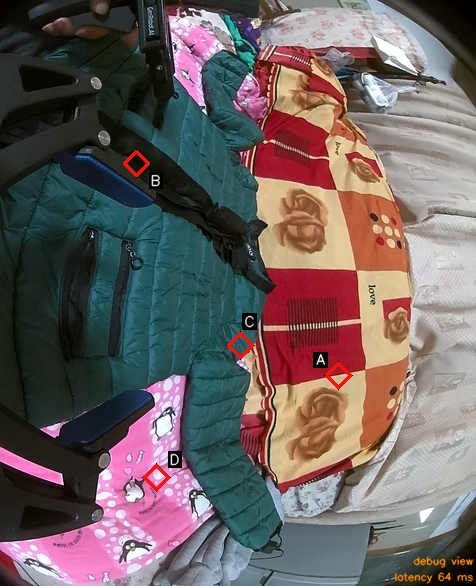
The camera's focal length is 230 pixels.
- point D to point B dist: 429 millimeters
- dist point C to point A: 274 millimeters
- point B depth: 207 millimeters
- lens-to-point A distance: 482 millimeters
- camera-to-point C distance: 458 millimeters
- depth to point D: 258 millimeters
